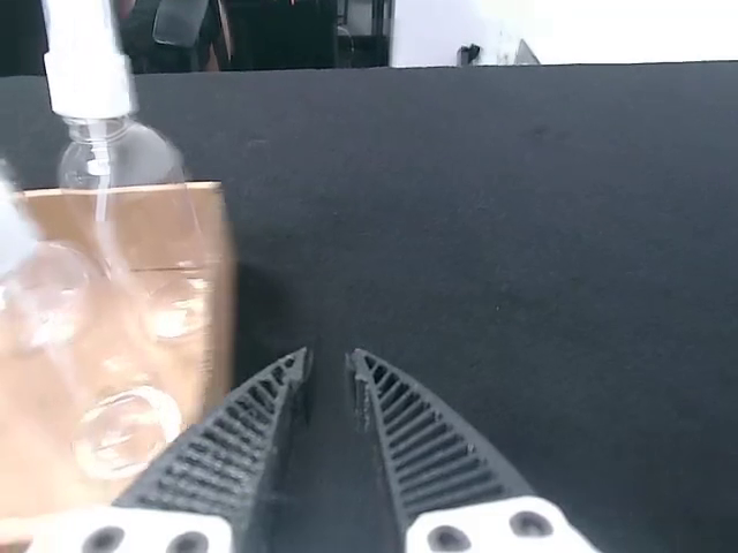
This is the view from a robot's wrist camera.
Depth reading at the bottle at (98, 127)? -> 177 mm
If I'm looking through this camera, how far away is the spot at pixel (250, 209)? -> 307 mm
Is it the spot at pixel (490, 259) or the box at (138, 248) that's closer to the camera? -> The box at (138, 248)
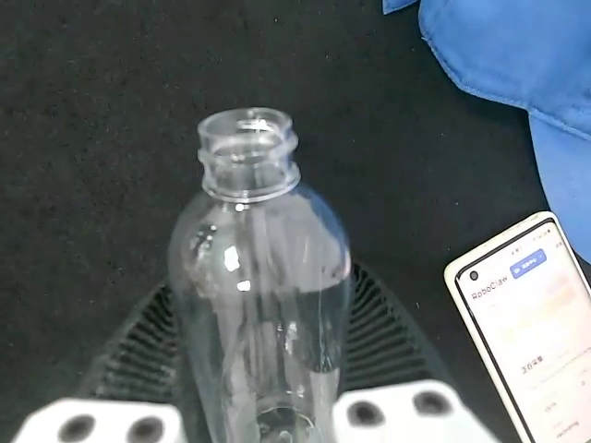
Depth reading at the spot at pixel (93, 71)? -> 198 mm
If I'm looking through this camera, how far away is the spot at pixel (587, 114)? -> 203 mm
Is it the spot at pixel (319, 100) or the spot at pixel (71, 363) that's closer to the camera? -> The spot at pixel (71, 363)
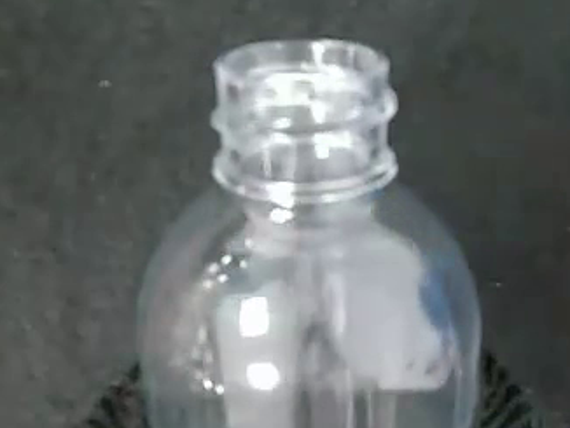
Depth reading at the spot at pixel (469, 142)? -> 156 mm
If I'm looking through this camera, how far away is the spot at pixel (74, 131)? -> 162 mm
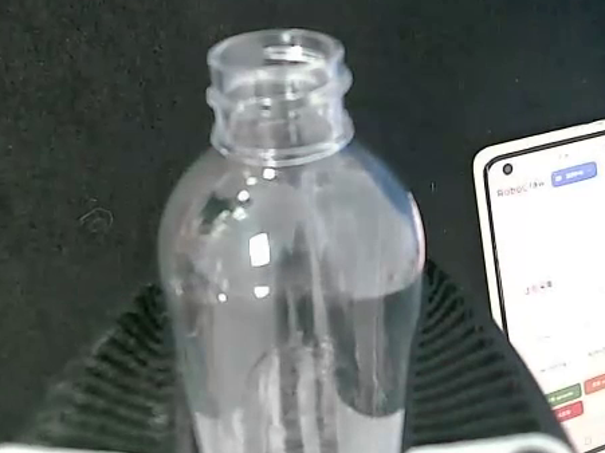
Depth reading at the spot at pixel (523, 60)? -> 250 mm
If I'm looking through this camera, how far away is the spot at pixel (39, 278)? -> 225 mm
